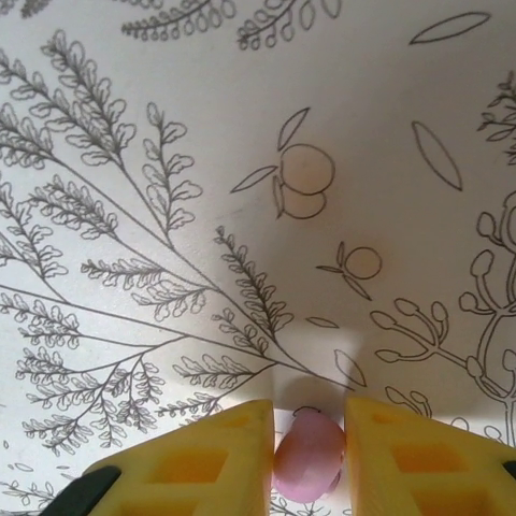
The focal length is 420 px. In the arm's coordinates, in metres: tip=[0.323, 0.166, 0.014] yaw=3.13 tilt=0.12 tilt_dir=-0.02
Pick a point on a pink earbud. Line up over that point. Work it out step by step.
Pink earbud: pixel (309, 453)
Spot straight below the gripper: (309, 417)
Offset right in the image ≈ 0.001 m
Offset up in the image ≈ -0.003 m
Image right, in the arm's axes = (cos(yaw), sin(yaw)) = (cos(3.13), sin(3.13)) = (-1.000, 0.012)
Image up, in the arm's axes = (-sin(yaw), cos(yaw)) = (-0.012, -1.000)
Move = offset right * image right + offset up * image up = 0.001 * (-1.000, 0.012) + (-0.003) * (-0.012, -1.000) = (-0.001, 0.003) m
New position = tip + move = (0.323, 0.166) + (-0.001, 0.003) = (0.322, 0.169) m
Distance to move = sqrt((-0.001)^2 + 0.003^2) = 0.003 m
Lined up already (within 0.02 m)? 0.003 < 0.02, so yes
